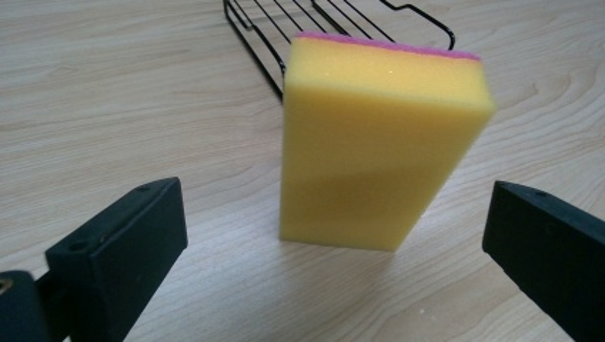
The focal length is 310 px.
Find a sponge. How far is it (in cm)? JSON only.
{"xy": [378, 143], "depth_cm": 11.4}
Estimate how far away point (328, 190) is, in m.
0.140
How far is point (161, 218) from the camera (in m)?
0.080
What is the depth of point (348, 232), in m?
0.168
